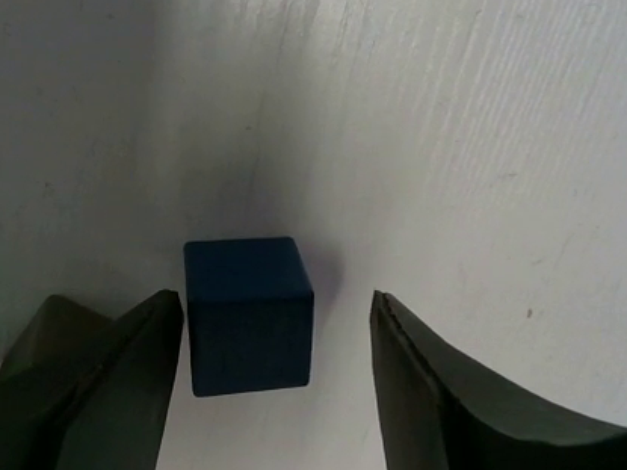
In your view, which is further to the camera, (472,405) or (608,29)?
(608,29)

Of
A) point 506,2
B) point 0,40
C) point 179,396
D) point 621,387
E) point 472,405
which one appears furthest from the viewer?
point 621,387

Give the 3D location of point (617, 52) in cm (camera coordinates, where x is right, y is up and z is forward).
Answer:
(8.1, 4.9, 16.0)

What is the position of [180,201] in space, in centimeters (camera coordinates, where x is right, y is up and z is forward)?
(-3.4, 0.9, 15.2)

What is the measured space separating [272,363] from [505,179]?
8.4cm

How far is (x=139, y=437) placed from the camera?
0.365 ft

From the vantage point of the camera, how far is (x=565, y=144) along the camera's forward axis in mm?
169

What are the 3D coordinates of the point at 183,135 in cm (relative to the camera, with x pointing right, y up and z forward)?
(-3.2, 2.4, 14.5)

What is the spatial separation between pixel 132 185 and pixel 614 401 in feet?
0.633

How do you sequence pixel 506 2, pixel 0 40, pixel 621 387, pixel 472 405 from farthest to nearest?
pixel 621 387
pixel 506 2
pixel 0 40
pixel 472 405

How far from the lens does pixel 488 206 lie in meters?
0.173

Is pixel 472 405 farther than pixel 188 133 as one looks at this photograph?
No

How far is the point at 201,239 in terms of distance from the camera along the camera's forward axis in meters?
0.159

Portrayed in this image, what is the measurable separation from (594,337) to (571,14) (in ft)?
0.368

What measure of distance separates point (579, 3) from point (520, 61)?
2.0 cm

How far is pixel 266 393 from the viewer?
0.615ft

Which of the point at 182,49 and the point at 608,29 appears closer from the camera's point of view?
the point at 182,49

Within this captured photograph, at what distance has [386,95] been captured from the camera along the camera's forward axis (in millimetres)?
151

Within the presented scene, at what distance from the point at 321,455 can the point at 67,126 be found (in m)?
0.137

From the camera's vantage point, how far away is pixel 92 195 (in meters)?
0.147

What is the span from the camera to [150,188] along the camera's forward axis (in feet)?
0.489

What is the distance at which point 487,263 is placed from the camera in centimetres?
18.3

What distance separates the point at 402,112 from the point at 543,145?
0.044 m
